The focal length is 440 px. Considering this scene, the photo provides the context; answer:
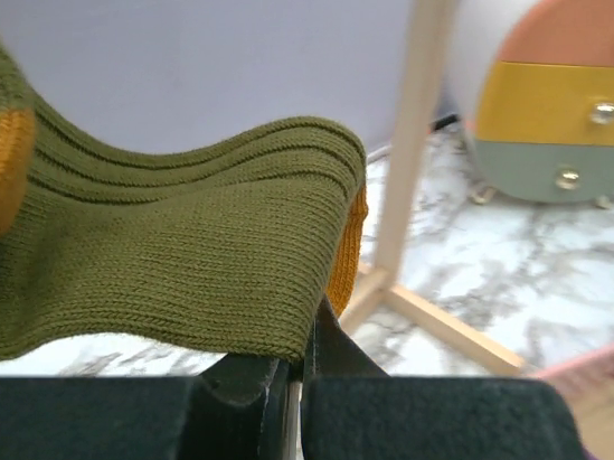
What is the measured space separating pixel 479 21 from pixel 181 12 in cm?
30.3

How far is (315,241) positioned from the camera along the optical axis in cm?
10.9

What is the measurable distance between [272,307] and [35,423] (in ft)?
0.218

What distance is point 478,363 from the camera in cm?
35.9

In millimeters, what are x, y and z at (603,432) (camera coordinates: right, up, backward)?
(209, -143, -291)

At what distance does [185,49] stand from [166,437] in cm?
37.1

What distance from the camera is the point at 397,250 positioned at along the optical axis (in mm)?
366

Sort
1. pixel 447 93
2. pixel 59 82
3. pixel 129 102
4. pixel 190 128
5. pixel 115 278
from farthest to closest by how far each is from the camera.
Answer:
1. pixel 447 93
2. pixel 190 128
3. pixel 129 102
4. pixel 59 82
5. pixel 115 278

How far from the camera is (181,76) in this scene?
37.0 centimetres

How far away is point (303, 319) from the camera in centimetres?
10.0

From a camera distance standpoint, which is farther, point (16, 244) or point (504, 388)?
point (16, 244)

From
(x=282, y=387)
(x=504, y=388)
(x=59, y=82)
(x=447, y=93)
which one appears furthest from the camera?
(x=447, y=93)

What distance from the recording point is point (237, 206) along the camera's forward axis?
113mm

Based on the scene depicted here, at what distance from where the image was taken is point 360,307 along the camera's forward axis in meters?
0.376

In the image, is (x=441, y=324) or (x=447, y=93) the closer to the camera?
(x=441, y=324)

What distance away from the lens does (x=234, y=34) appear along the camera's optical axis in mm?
379

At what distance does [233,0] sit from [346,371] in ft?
1.174

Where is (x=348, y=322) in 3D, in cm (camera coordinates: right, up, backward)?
(3.6, -8.0, -37.3)

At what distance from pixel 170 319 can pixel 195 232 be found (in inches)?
0.90

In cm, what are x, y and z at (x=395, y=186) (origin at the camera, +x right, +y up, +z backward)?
(6.6, 3.2, -32.7)

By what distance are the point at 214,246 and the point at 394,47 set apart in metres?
0.488

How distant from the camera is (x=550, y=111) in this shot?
0.419 m

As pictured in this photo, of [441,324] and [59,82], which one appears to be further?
[441,324]
